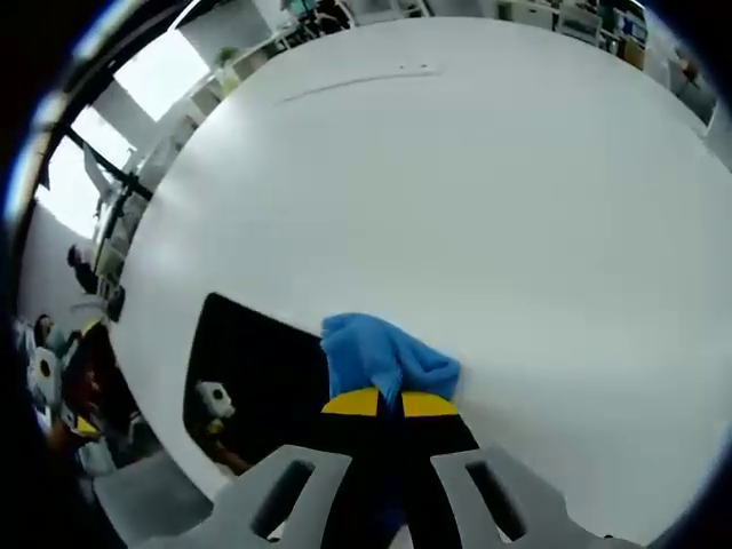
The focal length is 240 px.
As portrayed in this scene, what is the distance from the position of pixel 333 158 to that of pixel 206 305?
192mm

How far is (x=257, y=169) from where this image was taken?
24.9 centimetres

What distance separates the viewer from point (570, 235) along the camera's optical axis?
130 millimetres

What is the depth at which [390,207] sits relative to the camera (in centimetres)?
17.5

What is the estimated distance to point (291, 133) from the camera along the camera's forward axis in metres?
0.260

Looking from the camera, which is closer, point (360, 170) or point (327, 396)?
point (327, 396)

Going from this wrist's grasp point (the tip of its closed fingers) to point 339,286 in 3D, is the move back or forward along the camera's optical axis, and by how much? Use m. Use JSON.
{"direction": "forward", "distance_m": 0.037}

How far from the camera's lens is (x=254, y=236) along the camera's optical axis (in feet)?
0.680

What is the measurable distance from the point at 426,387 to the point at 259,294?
0.148 metres

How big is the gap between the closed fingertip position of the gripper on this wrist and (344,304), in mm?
59

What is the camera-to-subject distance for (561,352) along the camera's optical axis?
0.110 m

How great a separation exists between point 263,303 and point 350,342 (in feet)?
0.320

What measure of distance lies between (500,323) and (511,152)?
14.7cm

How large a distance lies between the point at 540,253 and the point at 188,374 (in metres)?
0.325

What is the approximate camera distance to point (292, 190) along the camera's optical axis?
21.3 centimetres

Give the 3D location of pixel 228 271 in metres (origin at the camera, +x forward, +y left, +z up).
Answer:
(0.203, 0.145, 0.006)

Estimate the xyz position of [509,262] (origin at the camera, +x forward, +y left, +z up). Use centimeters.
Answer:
(13.8, -8.5, 1.0)

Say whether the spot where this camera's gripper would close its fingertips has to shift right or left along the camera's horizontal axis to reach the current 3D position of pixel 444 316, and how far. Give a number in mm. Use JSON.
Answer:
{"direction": "right", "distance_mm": 29}

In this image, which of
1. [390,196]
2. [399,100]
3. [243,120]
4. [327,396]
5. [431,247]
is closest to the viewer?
[327,396]

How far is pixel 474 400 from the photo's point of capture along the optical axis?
0.117 m

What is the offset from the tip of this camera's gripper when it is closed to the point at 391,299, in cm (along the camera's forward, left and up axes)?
(2.4, 0.2, 4.2)

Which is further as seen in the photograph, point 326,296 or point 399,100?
point 399,100

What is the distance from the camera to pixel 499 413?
0.110 m

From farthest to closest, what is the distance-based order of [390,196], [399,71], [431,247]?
[399,71] > [390,196] > [431,247]

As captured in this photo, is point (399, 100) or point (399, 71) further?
point (399, 71)

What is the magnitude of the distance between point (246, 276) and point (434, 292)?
159 mm

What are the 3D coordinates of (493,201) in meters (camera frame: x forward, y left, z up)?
(0.155, -0.085, 0.055)
